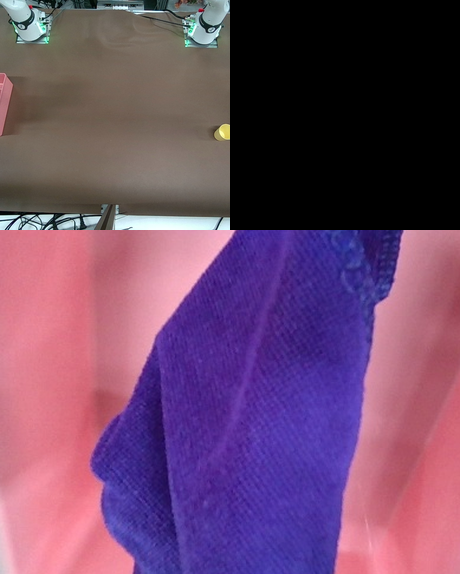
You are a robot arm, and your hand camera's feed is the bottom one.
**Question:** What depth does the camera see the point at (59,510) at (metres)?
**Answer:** Approx. 0.296 m.

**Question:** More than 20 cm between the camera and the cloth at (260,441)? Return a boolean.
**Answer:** False

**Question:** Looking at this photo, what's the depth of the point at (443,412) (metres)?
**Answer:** Approx. 0.272 m.

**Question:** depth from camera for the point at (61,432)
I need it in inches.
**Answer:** Approx. 11.0 in.

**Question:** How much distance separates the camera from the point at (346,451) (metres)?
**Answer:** Approx. 0.107 m.

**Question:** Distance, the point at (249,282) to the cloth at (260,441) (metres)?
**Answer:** Approx. 0.041 m.

